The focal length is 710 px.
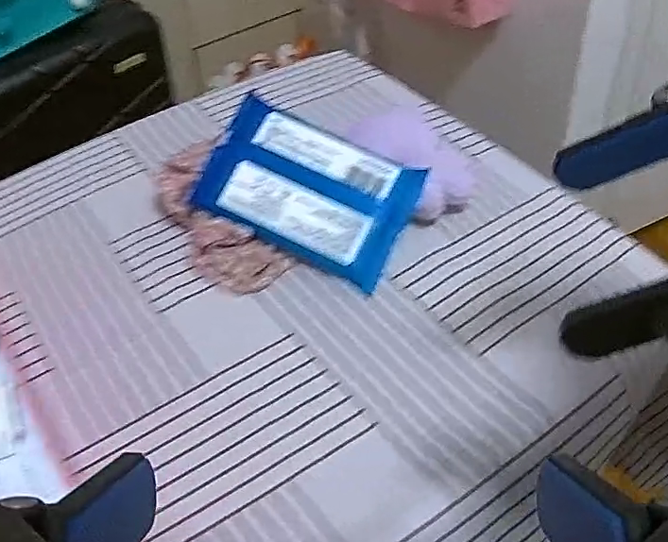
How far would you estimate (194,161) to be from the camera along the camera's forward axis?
458 mm

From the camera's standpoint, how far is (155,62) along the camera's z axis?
1030 mm

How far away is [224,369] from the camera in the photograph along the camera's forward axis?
1.245ft

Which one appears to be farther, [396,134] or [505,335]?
[396,134]

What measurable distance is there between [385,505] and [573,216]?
0.825 feet

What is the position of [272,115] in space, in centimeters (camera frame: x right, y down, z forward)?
(-3.9, -9.8, 43.7)

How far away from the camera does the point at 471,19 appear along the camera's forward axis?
102.3 centimetres

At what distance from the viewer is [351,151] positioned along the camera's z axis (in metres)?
0.425

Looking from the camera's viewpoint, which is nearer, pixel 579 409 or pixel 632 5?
pixel 579 409

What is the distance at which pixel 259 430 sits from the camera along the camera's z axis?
352 millimetres

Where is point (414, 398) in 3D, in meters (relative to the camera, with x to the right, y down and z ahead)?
(0.042, 0.067, 0.363)

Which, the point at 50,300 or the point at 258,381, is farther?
the point at 50,300

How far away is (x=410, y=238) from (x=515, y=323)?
0.091 metres

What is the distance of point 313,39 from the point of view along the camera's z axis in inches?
54.90

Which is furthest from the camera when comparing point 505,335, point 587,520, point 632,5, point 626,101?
point 626,101

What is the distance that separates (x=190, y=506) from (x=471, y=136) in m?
0.349

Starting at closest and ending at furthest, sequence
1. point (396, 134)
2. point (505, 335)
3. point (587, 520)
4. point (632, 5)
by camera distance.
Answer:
point (587, 520), point (505, 335), point (396, 134), point (632, 5)

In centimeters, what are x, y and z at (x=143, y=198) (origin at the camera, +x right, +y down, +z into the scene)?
(-13.4, -5.2, 48.4)

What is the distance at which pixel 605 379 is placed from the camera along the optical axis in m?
0.370

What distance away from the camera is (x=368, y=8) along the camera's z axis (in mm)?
1342

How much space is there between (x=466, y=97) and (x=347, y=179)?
89.0cm

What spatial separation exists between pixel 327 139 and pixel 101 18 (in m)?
0.718

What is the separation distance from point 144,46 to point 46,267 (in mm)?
661
